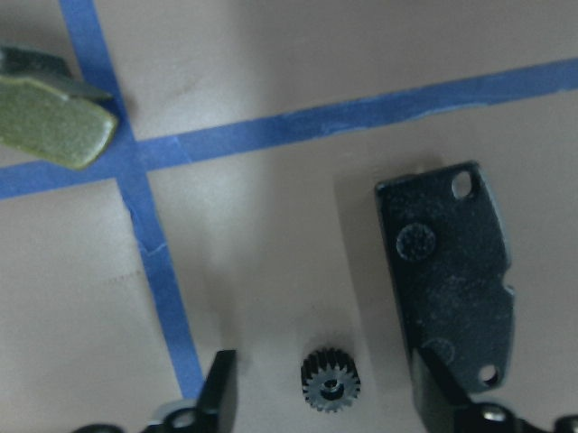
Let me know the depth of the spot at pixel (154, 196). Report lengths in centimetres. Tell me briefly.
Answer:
About 14.1 cm from the camera.
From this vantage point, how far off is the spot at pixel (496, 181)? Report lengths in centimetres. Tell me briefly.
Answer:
14.7 cm or so.
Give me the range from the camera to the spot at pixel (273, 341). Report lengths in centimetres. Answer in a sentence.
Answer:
That's 15.9 cm.
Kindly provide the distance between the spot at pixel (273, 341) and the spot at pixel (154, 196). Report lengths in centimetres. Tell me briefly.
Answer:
~6.9 cm
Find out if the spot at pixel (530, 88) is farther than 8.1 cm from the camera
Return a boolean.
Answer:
True
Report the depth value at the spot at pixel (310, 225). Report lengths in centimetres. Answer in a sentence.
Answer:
Its depth is about 14.7 cm.
